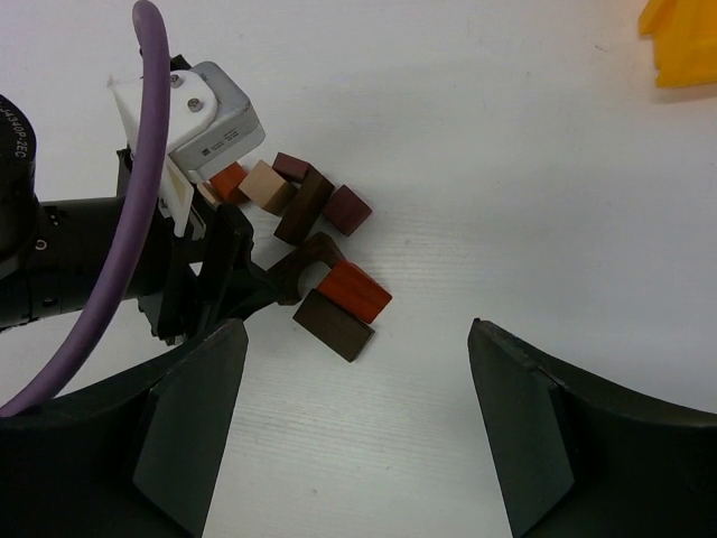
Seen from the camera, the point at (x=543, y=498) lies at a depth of 8.8 cm.
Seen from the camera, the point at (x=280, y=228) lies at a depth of 34.5 cm.
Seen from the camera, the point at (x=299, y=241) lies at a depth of 36.1 cm.
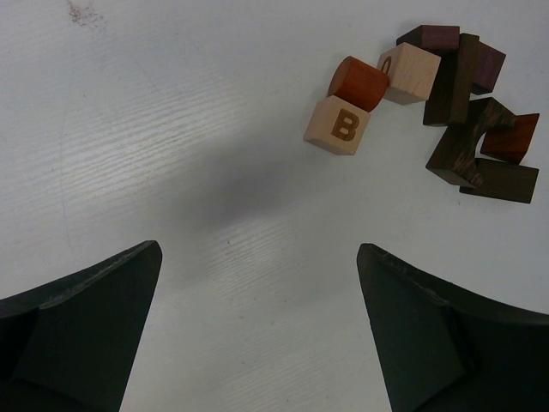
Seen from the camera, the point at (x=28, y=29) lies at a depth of 19.6 cm.
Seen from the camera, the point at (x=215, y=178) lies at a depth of 23.3 cm.
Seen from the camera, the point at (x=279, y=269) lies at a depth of 25.4 cm.
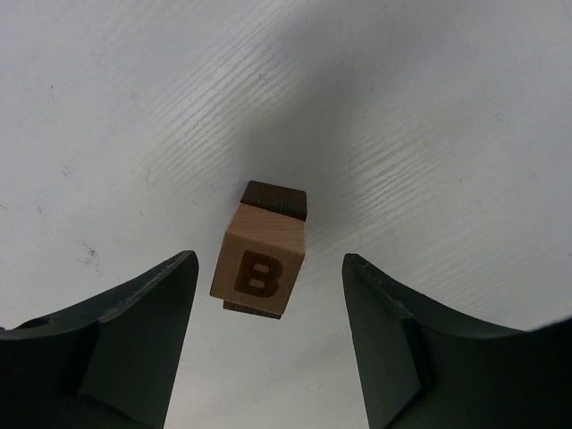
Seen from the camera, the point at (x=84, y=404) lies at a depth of 6.9 cm.
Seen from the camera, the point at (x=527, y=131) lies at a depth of 16.0 cm.
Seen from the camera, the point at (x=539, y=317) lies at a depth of 19.9 cm.
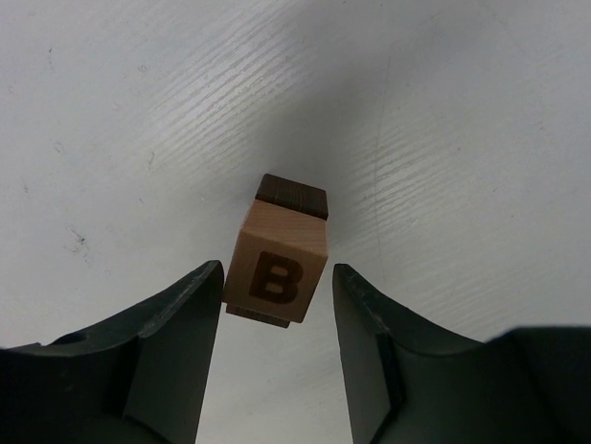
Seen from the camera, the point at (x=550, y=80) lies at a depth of 15.1 cm.
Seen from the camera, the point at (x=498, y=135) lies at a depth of 16.1 cm.
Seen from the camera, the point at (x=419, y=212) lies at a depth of 17.6 cm.
